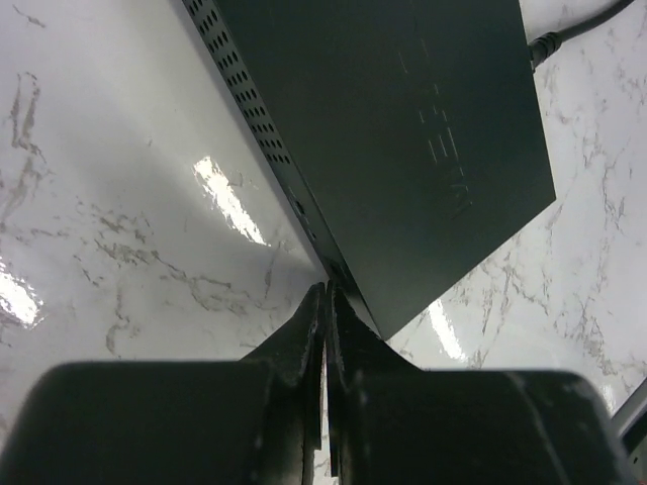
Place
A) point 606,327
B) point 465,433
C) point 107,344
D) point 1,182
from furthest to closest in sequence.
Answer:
point 606,327 → point 107,344 → point 1,182 → point 465,433

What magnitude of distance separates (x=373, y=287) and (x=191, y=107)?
0.080m

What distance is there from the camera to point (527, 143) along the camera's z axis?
151mm

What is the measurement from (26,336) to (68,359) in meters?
0.013

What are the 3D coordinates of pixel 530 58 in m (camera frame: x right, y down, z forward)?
(0.072, -0.067, 0.141)

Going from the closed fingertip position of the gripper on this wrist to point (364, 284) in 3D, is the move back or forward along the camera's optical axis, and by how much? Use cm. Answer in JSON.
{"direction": "back", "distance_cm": 1.9}

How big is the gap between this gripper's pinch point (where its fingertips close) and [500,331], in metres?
0.118

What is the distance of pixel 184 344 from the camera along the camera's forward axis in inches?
5.24

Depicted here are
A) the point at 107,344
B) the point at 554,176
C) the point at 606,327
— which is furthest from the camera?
the point at 606,327

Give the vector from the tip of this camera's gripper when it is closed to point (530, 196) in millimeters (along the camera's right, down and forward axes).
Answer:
(83, -38, 10)

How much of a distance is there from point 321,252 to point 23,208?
87mm

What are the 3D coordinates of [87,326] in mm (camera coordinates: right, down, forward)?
(-73, 25, 118)

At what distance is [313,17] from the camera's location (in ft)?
0.333

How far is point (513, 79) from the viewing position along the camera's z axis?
0.140 metres

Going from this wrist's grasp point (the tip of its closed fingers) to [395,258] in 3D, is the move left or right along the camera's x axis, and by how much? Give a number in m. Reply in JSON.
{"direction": "right", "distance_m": 0.024}

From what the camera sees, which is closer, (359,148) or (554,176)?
(359,148)

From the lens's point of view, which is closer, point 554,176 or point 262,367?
point 262,367

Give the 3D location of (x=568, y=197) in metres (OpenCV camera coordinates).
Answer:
(0.130, -0.025, 0.214)

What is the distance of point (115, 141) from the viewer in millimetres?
110

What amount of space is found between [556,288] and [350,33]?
0.194 metres

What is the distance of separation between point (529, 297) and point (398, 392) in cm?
21.4

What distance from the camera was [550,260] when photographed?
0.720 ft

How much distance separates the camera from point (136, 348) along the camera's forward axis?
126 mm

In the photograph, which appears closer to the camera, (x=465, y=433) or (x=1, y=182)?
(x=465, y=433)

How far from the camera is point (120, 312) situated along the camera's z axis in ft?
0.398

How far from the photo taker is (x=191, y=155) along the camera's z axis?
120 millimetres

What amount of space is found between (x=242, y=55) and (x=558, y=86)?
16.5 cm
